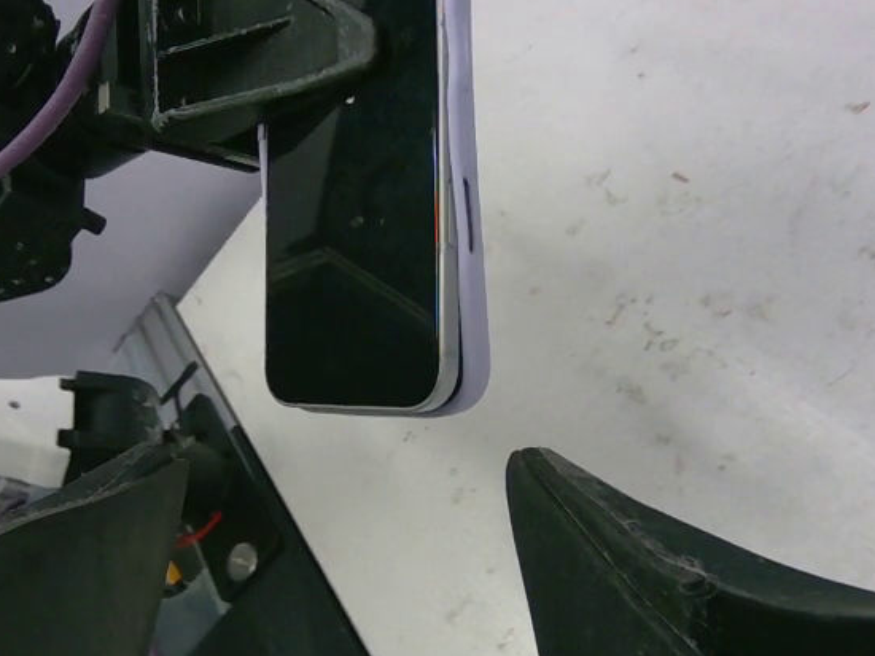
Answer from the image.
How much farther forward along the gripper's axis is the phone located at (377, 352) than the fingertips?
0.043 meters ahead.
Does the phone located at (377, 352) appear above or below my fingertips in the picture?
The phone located at (377, 352) appears above the fingertips in the picture.
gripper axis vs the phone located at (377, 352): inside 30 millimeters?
yes
